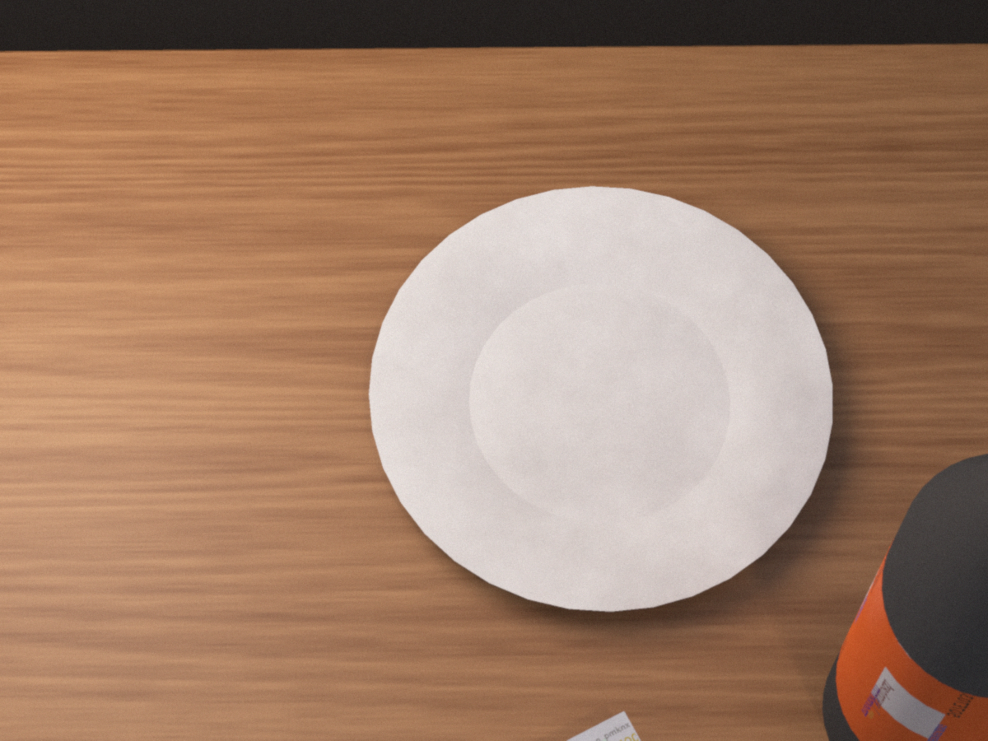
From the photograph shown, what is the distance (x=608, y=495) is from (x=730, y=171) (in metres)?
0.170

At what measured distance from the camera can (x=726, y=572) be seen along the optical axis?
0.930 metres

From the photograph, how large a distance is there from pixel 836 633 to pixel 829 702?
40 mm

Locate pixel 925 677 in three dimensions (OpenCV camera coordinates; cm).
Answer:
(14.8, 10.5, 77.6)

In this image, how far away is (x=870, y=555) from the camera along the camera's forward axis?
0.950m

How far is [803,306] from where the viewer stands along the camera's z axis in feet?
3.217

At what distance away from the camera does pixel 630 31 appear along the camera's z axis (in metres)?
1.189

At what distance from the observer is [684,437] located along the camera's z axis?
0.967 meters

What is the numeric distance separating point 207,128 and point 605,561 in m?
0.278

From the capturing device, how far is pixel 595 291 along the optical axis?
0.995 m

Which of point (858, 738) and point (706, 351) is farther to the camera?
point (706, 351)

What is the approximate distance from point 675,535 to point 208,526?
19.7 centimetres

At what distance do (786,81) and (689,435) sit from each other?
18.7cm

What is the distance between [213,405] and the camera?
0.976 m

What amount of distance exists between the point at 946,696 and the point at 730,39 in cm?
50.7

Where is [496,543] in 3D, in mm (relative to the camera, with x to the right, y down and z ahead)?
(1, 72, 938)

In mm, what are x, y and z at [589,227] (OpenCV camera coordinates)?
(42, -63, 1000)

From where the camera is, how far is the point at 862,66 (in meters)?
1.049

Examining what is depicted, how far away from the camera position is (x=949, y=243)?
3.317 ft

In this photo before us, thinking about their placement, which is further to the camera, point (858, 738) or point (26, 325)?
point (26, 325)
